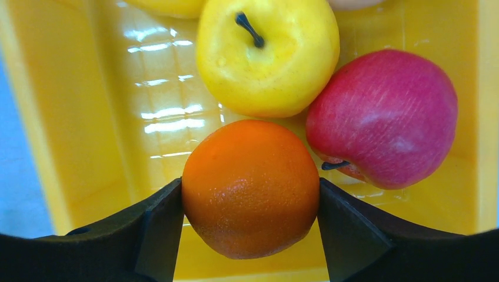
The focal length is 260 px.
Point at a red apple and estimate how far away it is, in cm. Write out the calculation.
Location: (382, 117)
Endpoints: (323, 91), (451, 143)
Size in the image = sqrt((451 - 323)**2 + (143 - 91)**2) = 138 px
Real size ~ 6.5 cm
Distance from the camera = focal length * real size / size in the image = 260 * 6.5 / 138 = 12.2 cm
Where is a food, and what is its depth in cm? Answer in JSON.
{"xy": [250, 177], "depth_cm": 11.3}
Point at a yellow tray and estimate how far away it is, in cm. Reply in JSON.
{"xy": [120, 110], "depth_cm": 19.5}
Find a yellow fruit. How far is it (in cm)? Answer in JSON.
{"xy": [182, 11], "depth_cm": 14.1}
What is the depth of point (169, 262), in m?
0.125
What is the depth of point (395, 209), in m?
0.193
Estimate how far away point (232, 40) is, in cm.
12.0
